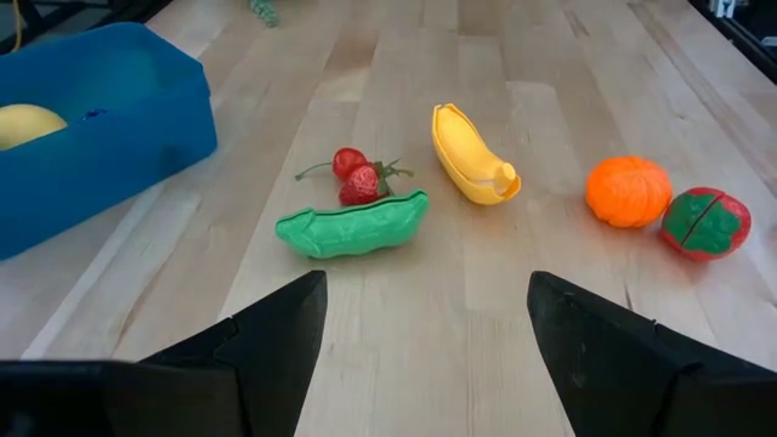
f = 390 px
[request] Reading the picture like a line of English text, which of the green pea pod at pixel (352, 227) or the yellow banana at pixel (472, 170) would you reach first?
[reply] the green pea pod
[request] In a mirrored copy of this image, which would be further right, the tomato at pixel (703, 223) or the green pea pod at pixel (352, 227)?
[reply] the green pea pod
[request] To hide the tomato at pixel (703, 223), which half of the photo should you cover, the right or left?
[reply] right
